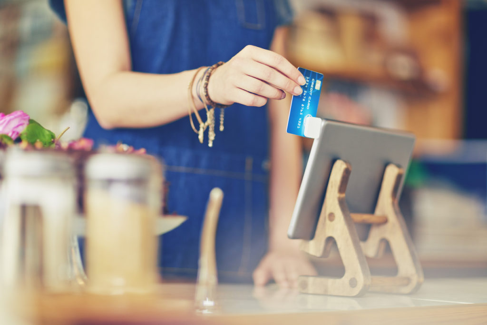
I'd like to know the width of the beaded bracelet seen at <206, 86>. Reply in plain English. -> A gripper closing on the beaded bracelet seen at <206, 86> needs an opening of about 5.4 centimetres.
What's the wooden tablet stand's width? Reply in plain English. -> Measured across, the wooden tablet stand comes to 14.6 centimetres.
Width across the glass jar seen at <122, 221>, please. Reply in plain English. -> A gripper closing on the glass jar seen at <122, 221> needs an opening of about 6.6 centimetres.
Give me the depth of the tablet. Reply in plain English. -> The camera sees the tablet at a depth of 118.7 centimetres.
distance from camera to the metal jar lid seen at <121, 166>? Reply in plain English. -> The metal jar lid seen at <121, 166> sits 81.8 centimetres from the camera.
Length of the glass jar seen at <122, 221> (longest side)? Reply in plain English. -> In the real world, the longest dimension of the glass jar seen at <122, 221> is about 13.5 centimetres.
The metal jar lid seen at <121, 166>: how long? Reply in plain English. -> In the real world, the longest dimension of the metal jar lid seen at <121, 166> is about 7.5 centimetres.
